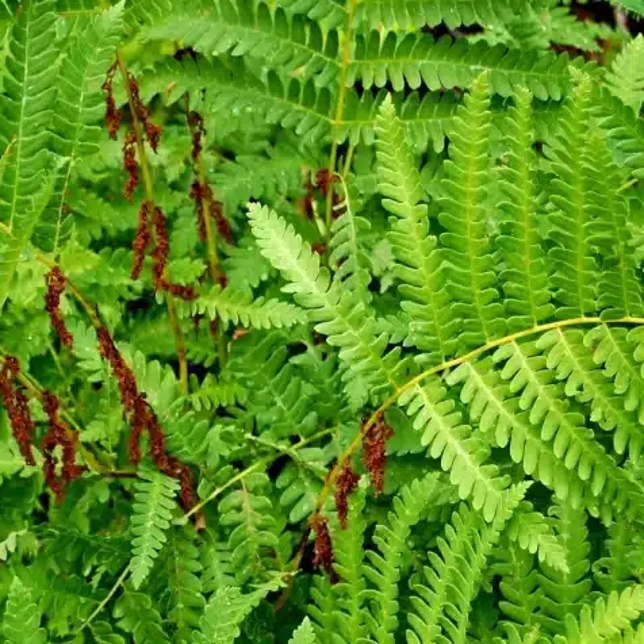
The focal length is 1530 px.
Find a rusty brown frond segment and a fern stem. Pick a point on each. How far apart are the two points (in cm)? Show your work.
Rusty brown frond segment: pixel (144, 421), depth ≈ 52.6 cm
Fern stem: pixel (152, 200), depth ≈ 56.3 cm
Offset in the image plane ≈ 8.1 cm
Depth offset = 56.3 - 52.6 = 3.7 cm
Straight-line distance = √(offset in the image plane² + depth offset²) = √(8.1² + 3.7²) = 8.9 cm
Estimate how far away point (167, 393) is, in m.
0.55
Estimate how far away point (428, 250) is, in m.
0.48
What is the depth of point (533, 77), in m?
0.53
